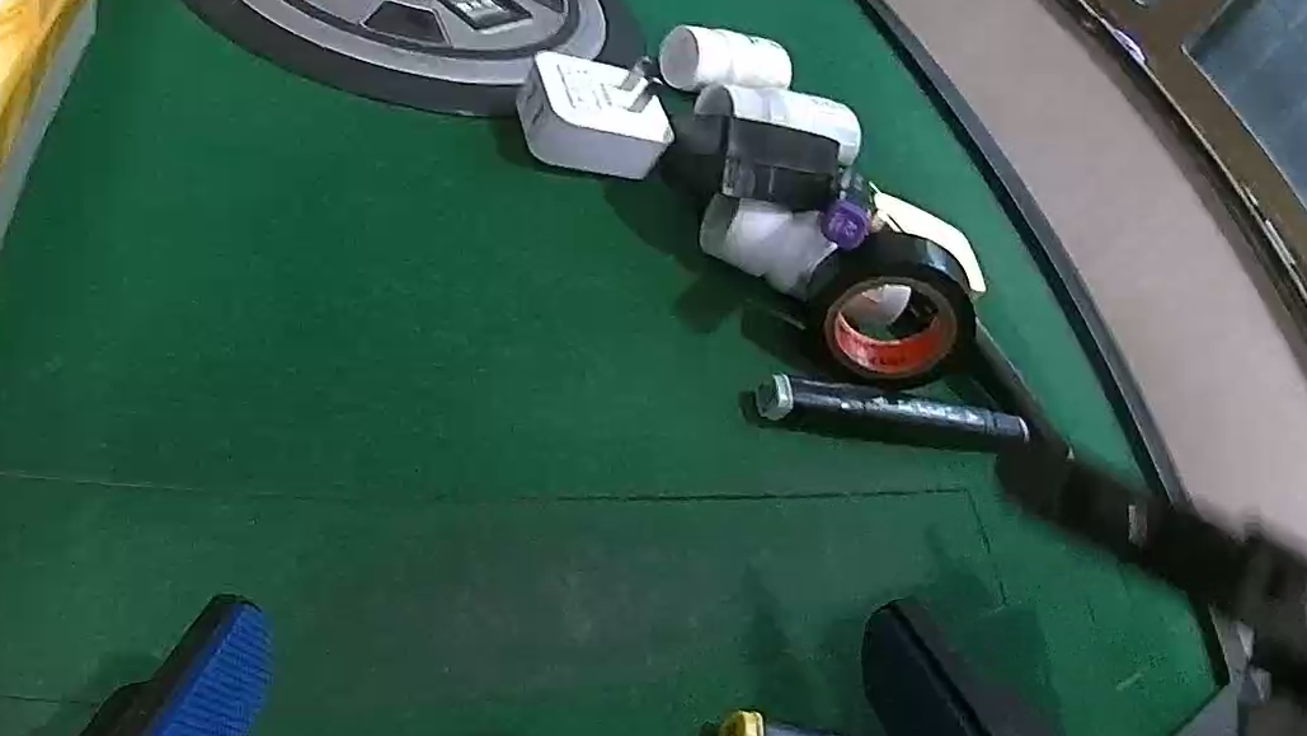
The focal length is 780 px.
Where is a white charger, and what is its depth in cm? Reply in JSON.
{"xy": [595, 120], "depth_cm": 25.3}
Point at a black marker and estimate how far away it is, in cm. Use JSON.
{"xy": [891, 412], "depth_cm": 25.2}
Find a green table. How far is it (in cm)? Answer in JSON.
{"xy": [389, 397], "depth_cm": 19.1}
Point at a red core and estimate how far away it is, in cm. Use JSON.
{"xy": [893, 317], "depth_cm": 26.6}
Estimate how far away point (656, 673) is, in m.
0.180
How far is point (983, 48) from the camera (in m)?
1.134
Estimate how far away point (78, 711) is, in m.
0.120
